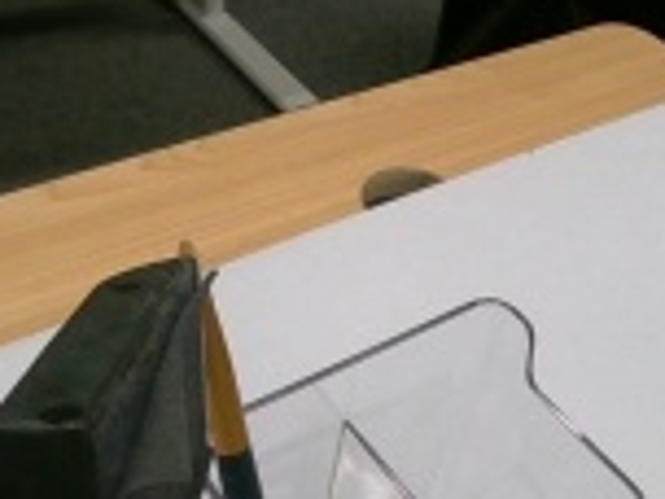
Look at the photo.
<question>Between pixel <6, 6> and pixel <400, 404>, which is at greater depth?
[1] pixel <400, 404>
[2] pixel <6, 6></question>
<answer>2</answer>
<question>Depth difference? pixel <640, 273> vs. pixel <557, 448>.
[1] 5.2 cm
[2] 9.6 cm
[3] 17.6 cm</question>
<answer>3</answer>
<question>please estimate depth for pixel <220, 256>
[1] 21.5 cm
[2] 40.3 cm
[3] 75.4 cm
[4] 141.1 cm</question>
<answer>2</answer>
